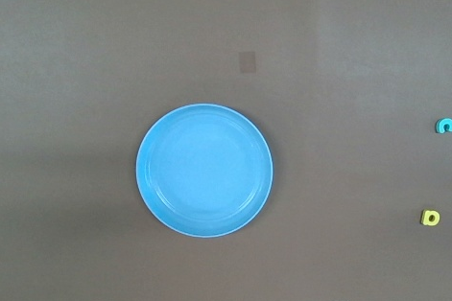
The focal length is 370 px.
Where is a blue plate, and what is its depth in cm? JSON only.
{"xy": [204, 171], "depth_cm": 56.1}
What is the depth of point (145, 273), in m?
0.59
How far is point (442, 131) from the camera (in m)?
0.56
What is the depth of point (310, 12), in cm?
52.6
